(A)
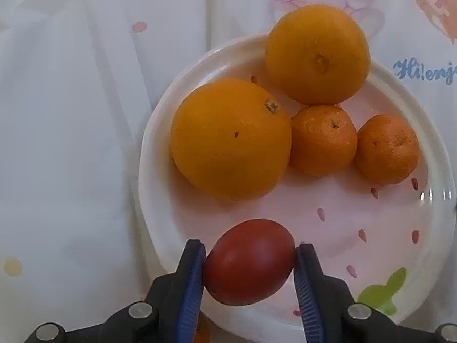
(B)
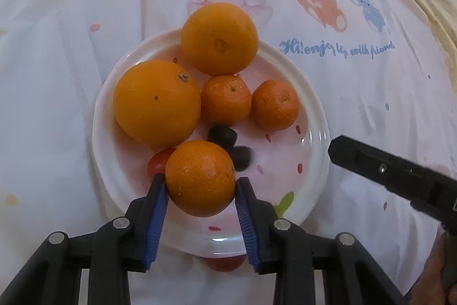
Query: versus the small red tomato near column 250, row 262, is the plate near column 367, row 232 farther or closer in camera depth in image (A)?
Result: farther
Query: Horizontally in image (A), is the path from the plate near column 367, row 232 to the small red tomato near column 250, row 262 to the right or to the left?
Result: left
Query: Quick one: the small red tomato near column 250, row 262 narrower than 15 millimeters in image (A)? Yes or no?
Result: no
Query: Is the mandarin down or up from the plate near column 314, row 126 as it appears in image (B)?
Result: down
